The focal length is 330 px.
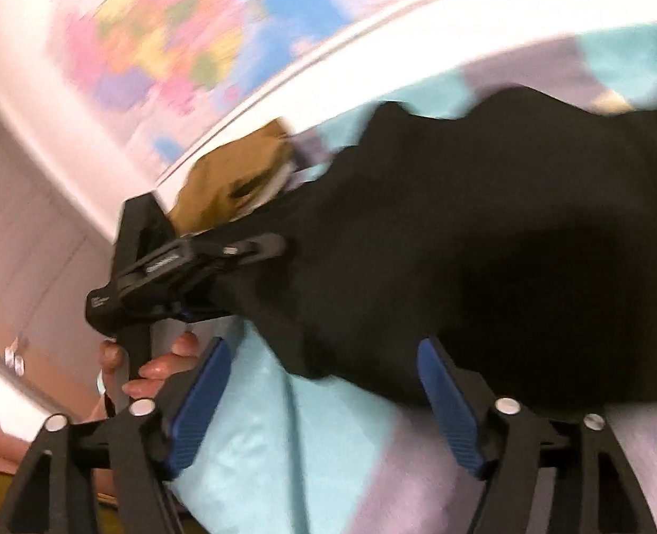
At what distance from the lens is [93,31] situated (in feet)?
1.452

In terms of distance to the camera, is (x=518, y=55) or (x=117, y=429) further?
(x=518, y=55)

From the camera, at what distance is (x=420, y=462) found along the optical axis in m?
0.137

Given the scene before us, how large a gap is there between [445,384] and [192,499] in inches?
8.98

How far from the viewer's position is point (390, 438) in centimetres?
15.7

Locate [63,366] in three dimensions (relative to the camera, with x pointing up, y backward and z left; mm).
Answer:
(-486, -1140, 1271)

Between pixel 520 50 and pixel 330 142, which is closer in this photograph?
pixel 520 50

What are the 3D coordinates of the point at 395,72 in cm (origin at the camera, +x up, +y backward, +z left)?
(25.8, -37.4, -9.0)

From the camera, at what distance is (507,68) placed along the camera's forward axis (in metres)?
0.286

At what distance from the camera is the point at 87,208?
127.7 centimetres

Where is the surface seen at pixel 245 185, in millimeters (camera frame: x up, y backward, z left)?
(108, -419, 111)

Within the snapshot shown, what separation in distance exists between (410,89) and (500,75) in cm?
12.3

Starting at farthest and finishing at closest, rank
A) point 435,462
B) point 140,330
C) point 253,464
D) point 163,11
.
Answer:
point 163,11 → point 140,330 → point 253,464 → point 435,462

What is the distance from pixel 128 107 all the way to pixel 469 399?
888 mm

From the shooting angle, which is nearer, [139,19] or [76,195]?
[139,19]

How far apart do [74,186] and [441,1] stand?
166.6 cm

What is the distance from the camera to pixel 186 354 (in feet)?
0.804

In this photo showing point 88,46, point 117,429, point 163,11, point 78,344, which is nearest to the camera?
point 117,429

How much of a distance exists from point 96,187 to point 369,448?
1.470m

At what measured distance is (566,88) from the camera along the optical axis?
0.815 ft

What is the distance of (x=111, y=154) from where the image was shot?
0.850 meters

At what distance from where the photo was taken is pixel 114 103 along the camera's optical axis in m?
0.636

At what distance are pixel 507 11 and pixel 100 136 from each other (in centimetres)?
107.7
